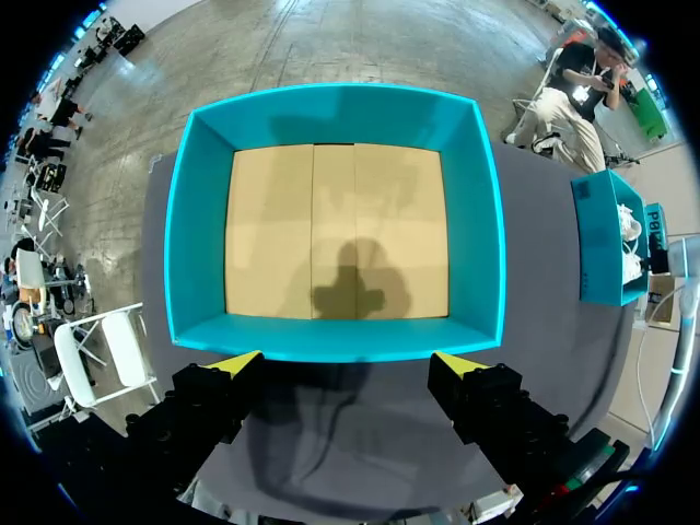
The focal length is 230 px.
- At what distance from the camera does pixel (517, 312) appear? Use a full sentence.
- Relative to the camera, pixel (517, 312) sits at a depth of 34.5 centimeters.
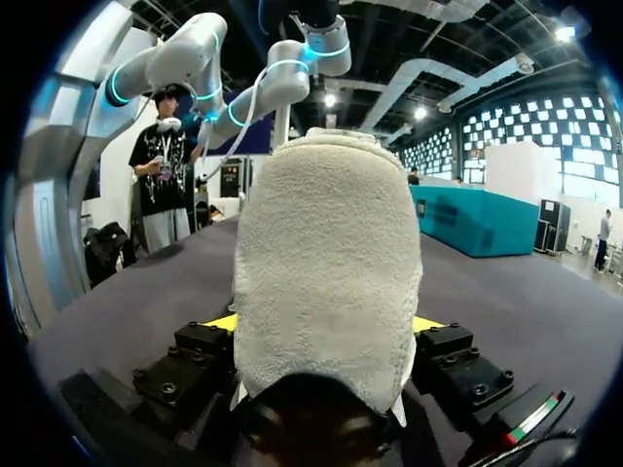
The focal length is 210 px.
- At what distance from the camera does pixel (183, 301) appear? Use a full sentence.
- Relative to the camera, pixel (183, 301) sits at a depth of 17.3 centimeters.
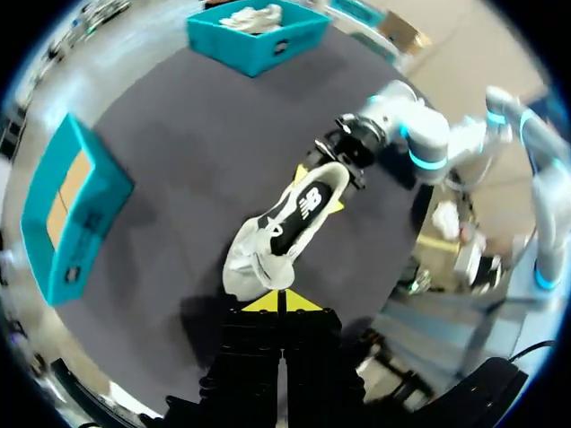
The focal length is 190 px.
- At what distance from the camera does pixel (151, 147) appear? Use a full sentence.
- Relative to the camera, pixel (151, 147) sits at a depth of 33.8 centimeters.
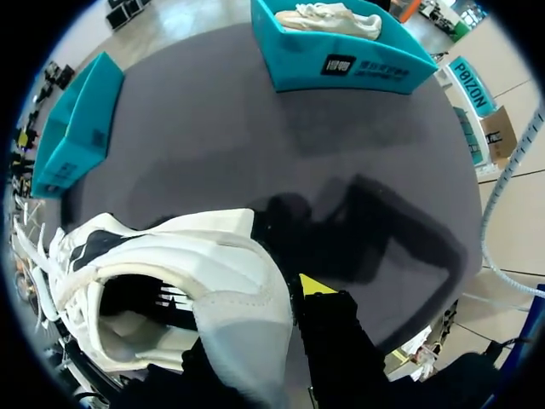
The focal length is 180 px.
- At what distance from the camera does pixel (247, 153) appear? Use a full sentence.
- Relative to the camera, pixel (247, 153) sits at a depth of 27.4 centimeters.
